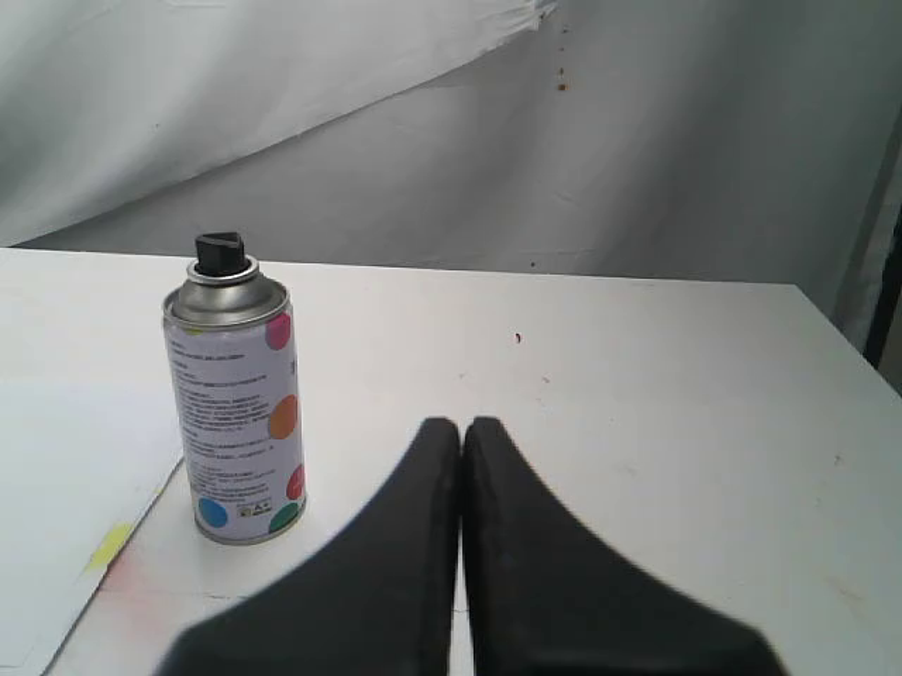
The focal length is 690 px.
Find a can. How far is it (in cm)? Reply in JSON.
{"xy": [236, 409], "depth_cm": 33.4}
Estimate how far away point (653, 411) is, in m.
0.50
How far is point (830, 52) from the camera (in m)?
0.91
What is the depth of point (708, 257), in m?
1.03
